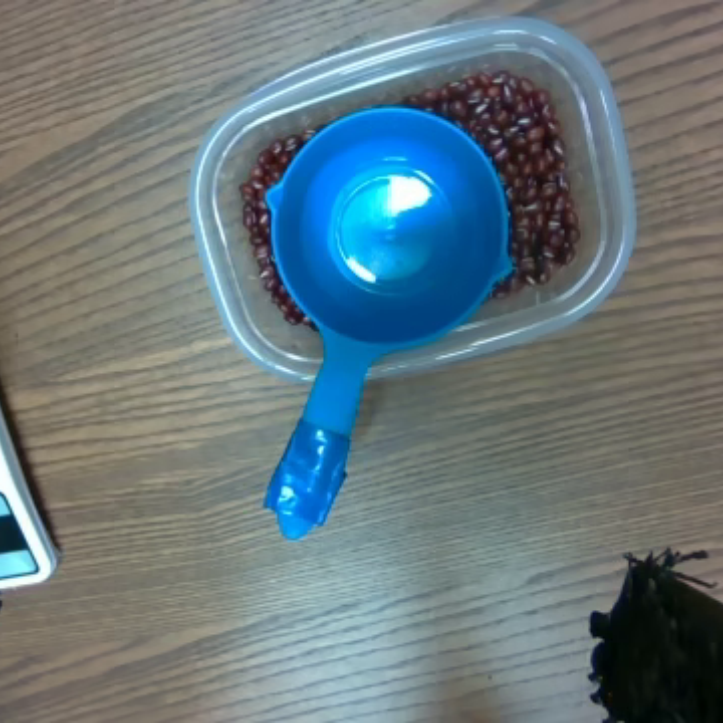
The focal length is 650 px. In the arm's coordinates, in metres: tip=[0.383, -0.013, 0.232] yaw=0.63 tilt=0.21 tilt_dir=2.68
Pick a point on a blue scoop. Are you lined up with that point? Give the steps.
Blue scoop: pixel (384, 201)
Going straight down, the gripper lands at: (345, 351)
Gap right in the image ≈ 0.013 m
Gap up in the image ≈ 0.056 m
Image right, in the arm's axes = (cos(yaw), sin(yaw)) = (cos(0.63), sin(0.63)) = (0.808, 0.589)
Image up, in the arm's axes = (-sin(yaw), cos(yaw)) = (-0.589, 0.808)
Move = gap right × image right + gap up × image up = 0.013 × (0.808, 0.589) + 0.056 × (-0.589, 0.808) = (-0.022, 0.053) m
Goal = tip + move = (0.383, -0.013) + (-0.022, 0.053) = (0.361, 0.040) m
Distance to move = √((-0.022)² + 0.053²) = 0.057 m
Lined up (within 0.02 m)? 0.057 ≥ 0.02, so no
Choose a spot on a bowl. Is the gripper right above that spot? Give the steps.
Bowl: pixel (376, 73)
Going straight down, the gripper lands at: (345, 351)
Gap right in the image ≈ 0.008 m
Gap up in the image ≈ 0.102 m
Image right, in the arm's axes = (cos(yaw), sin(yaw)) = (cos(0.63), sin(0.63)) = (0.808, 0.589)
Image up, in the arm's axes = (-sin(yaw), cos(yaw)) = (-0.589, 0.808)
Move = gap right × image right + gap up × image up = 0.008 × (0.808, 0.589) + 0.102 × (-0.589, 0.808) = (-0.054, 0.087) m
Goal = tip + move = (0.383, -0.013) + (-0.054, 0.087) = (0.329, 0.074) m
Distance to move = √((-0.054)² + 0.087²) = 0.102 m
Lined up (within 0.02 m)? 0.102 ≥ 0.02, so no
